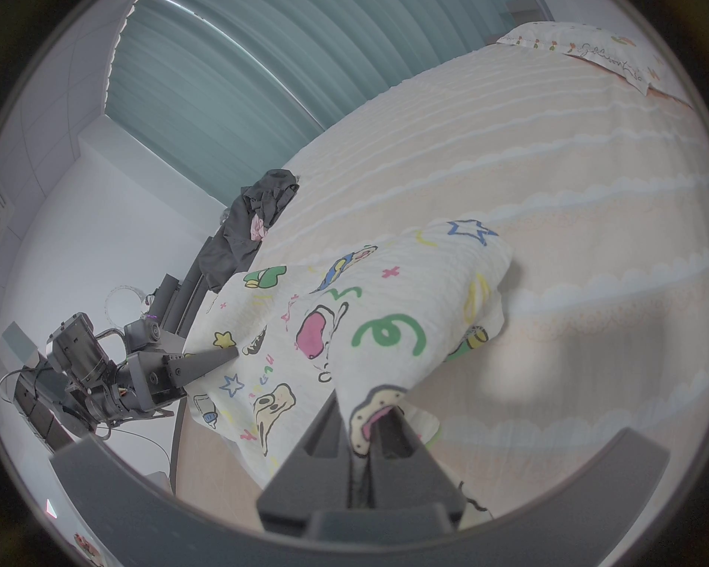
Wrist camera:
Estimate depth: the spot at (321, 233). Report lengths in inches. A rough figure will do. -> Close to 11 in.
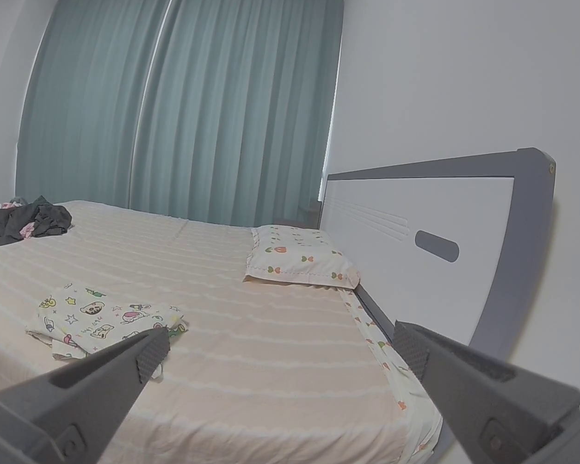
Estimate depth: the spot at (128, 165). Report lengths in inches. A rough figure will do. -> Close to 70 in.
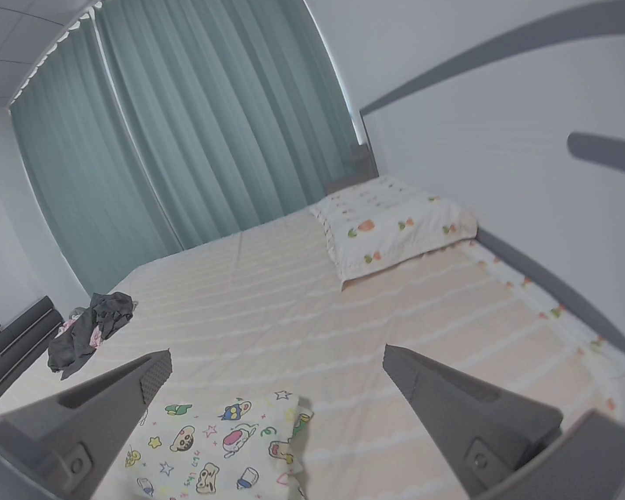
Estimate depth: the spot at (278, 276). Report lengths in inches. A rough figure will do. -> Close to 30 in.
